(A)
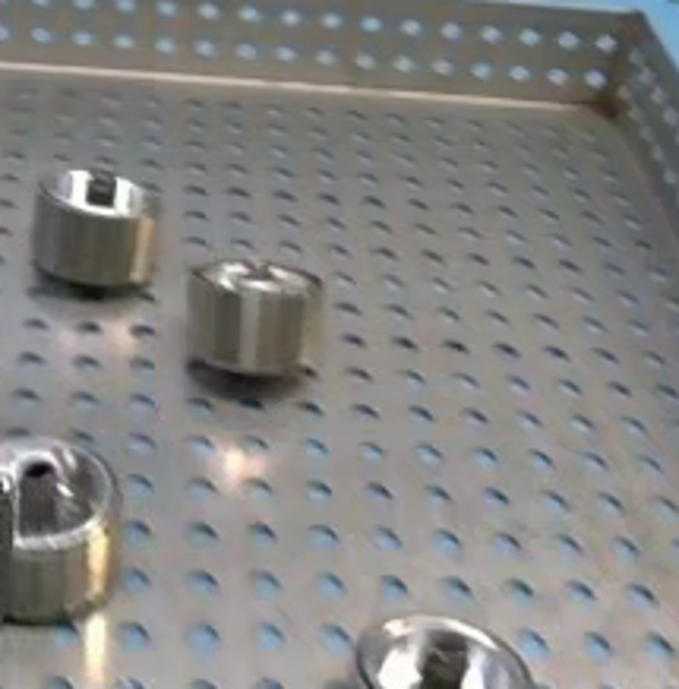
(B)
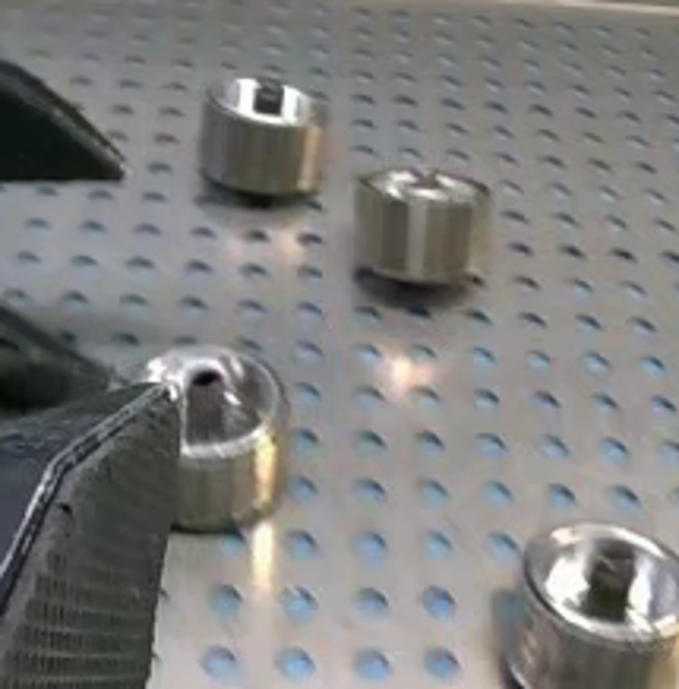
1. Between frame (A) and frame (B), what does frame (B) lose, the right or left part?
right
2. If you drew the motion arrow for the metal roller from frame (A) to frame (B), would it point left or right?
right
